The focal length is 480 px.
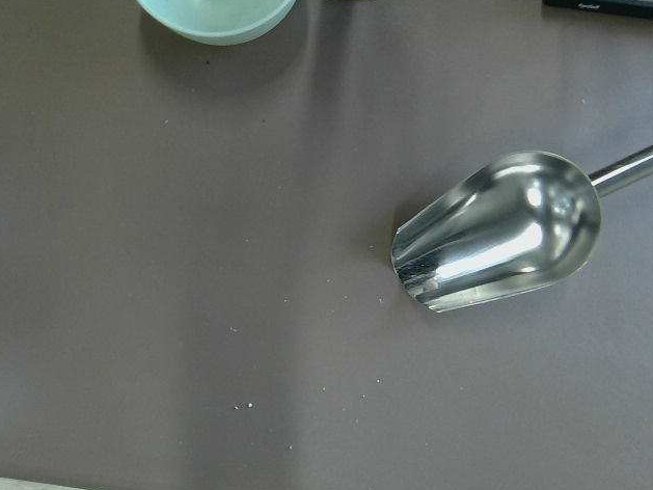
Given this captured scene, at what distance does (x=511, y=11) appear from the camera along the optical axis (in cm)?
38.0

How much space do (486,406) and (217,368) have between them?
0.697 feet

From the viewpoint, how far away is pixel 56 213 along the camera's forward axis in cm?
38.5

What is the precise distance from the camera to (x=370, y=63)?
0.382m

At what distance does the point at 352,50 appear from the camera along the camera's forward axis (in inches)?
15.04

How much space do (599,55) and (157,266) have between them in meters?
0.388

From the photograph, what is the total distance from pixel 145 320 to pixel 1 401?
5.24 inches

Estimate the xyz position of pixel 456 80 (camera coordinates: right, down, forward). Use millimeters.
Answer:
(103, -131, 380)

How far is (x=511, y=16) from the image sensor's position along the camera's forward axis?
1.246 feet

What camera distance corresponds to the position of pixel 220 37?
0.331m

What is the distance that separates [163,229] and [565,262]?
30.5cm

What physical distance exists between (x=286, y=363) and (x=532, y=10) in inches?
13.43

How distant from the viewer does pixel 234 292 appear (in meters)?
0.380

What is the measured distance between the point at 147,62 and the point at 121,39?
29 millimetres

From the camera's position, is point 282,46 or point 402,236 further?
point 282,46

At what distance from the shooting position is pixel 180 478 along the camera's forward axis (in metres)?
0.378

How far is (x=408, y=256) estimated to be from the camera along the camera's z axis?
0.366m

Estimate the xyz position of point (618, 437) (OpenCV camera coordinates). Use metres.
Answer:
(0.227, 0.150, 0.372)

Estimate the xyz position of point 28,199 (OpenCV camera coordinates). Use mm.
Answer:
(-239, -36, 385)
